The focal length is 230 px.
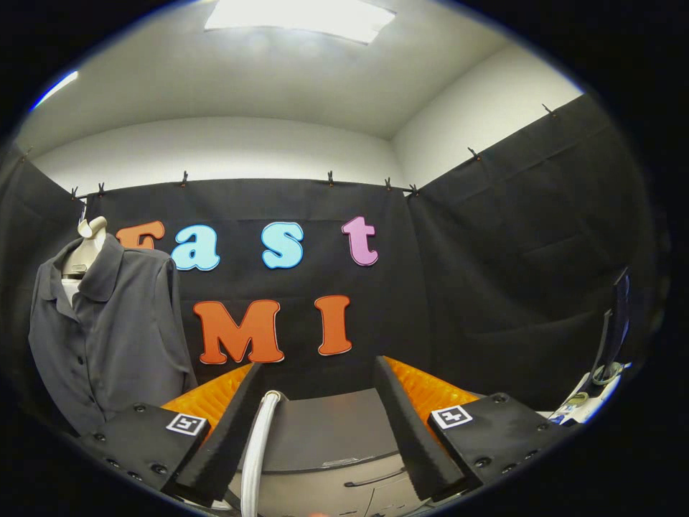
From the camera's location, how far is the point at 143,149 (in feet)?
4.489

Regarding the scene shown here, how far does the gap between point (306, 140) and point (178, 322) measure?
7.470 feet

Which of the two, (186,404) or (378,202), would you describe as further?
(378,202)

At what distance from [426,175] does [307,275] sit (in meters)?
1.611

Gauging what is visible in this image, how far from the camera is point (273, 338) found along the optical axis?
94.3 centimetres

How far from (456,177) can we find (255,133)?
6.084 feet

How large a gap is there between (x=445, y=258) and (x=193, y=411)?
1367 millimetres

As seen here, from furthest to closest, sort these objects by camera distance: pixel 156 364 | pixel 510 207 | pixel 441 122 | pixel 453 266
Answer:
1. pixel 441 122
2. pixel 453 266
3. pixel 510 207
4. pixel 156 364

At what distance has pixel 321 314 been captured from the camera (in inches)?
41.71

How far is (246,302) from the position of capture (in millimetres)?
950

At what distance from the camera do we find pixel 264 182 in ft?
3.971

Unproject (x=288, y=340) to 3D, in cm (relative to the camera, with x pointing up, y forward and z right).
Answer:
(-42.1, 96.9, -24.2)

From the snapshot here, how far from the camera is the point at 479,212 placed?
104.9cm

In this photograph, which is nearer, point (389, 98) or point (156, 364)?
point (156, 364)

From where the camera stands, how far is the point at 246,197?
1.127 meters

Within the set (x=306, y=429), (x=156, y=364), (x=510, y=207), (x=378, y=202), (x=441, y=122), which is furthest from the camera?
(x=441, y=122)

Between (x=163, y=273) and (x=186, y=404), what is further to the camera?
(x=163, y=273)

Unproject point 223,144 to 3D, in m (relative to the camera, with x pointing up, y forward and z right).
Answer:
(1.217, 1.705, -1.061)

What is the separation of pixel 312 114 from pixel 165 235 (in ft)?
6.717

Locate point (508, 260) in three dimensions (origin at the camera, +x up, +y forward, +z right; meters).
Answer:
(0.000, 0.900, 0.765)

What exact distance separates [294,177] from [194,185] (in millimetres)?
951

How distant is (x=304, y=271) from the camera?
3.584ft

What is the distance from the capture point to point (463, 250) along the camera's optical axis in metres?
1.158
